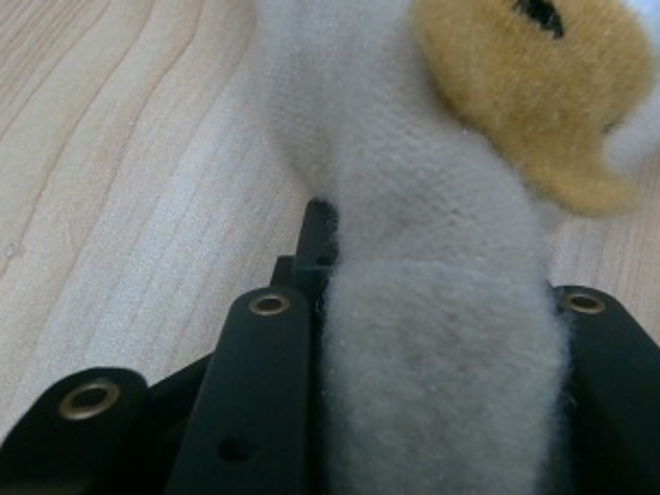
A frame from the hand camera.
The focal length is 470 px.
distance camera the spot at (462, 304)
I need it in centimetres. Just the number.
6.5

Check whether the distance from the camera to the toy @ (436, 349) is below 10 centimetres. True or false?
True

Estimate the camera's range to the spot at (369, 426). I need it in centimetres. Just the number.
6.6

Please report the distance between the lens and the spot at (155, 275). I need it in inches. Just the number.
4.4

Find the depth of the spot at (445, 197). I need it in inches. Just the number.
2.8

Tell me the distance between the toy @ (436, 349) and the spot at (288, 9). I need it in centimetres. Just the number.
8.9

